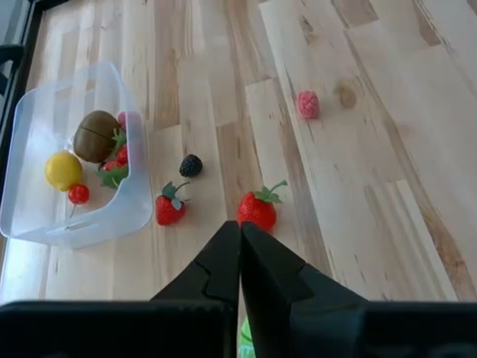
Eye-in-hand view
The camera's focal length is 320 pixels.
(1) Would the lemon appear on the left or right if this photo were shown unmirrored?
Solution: left
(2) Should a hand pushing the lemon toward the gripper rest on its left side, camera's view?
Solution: yes
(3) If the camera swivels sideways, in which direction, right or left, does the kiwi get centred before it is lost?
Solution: left
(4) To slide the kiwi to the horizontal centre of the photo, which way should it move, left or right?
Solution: right
